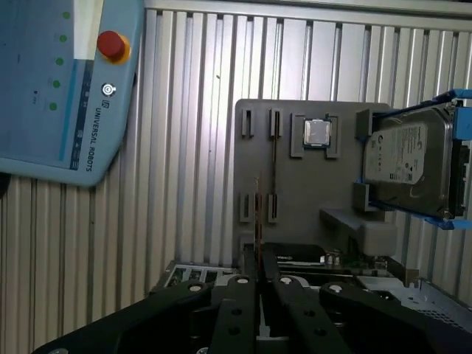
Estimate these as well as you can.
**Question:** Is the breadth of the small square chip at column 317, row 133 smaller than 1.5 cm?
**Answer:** no

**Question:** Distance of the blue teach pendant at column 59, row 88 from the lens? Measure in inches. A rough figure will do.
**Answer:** around 14 in

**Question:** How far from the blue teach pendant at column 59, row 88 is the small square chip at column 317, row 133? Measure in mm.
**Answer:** around 326 mm

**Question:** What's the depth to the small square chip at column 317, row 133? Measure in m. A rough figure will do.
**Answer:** around 0.37 m

